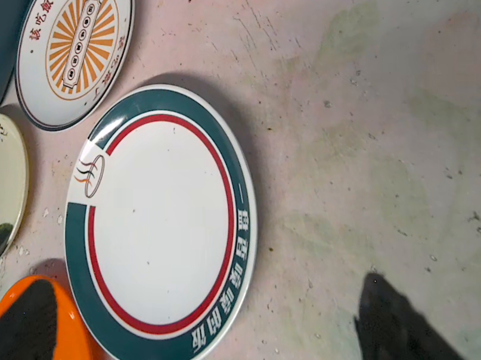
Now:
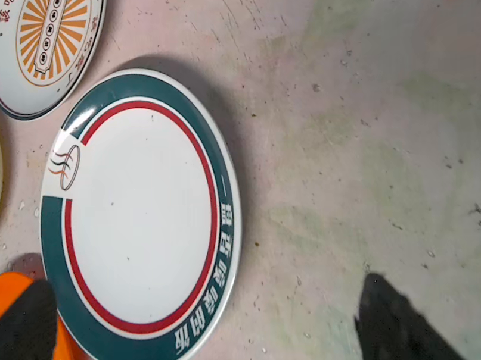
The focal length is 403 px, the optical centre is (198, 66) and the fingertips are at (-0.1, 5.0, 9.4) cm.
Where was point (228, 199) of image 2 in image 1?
[245, 206]
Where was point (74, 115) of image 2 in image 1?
[100, 127]
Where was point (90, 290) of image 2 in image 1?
[111, 293]
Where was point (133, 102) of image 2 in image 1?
[156, 115]
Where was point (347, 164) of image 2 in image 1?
[356, 174]
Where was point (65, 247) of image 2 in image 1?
[87, 252]
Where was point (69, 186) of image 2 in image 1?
[93, 194]
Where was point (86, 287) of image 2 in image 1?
[107, 290]
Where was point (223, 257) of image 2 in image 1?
[239, 260]
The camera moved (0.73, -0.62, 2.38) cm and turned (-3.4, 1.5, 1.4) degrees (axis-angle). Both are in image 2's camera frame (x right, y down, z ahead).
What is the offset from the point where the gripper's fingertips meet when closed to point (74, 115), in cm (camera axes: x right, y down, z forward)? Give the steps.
Match in image 1: (100, 127)
Lens distortion: small
Corrected for the turn = (100, 127) rotated by (3.4, -1.5, -1.4) degrees = (91, 106)
Shift in x = 91 - 74 = 17 px
Pixels from centre = 91 - 198 = -107 px
Depth = (focal length × move right - pixels from centre × move ahead) / shift = (403 × 0.73 - (-107) × 2.38) / 17 = (294.19 - (-254.66)) / 17 = 548.85 / 17 = 32.3 cm
Right of the camera ≈ -10.0 cm
Down from the camera ≈ 3.7 cm
From the fingertips = (right, down, depth) - fingertips = (-10.0, 3.7, 32.3) - (-0.1, 5.0, 9.4) = (-9.9, -1.3, 22.9) cm
Would closing now pinch that exact spot? no
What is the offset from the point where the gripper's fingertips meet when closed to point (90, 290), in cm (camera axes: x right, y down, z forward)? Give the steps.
Match in image 1: (111, 293)
Lens distortion: small
Corrected for the turn = (111, 293) rotated by (3.4, -1.5, -1.4) degrees = (108, 266)
Shift in y = 266 - 290 = -24 px
Pixels from centre = 266 - 66 = 200 px
Depth = (focal length × move down - pixels from centre × move ahead) / shift = (403 × (-0.62) - 200 × 2.38) / (-24) = (-249.86 - 476) / (-24) = -725.86 / (-24) = 30.2 cm
Right of the camera ≈ -8.1 cm
Down from the camera ≈ 15.7 cm
From the fingertips = (right, down, depth) - fingertips = (-8.1, 15.7, 30.2) - (-0.1, 5.0, 9.4) = (-8.0, 10.7, 20.8) cm
Would closing now pinch that exact spot? no
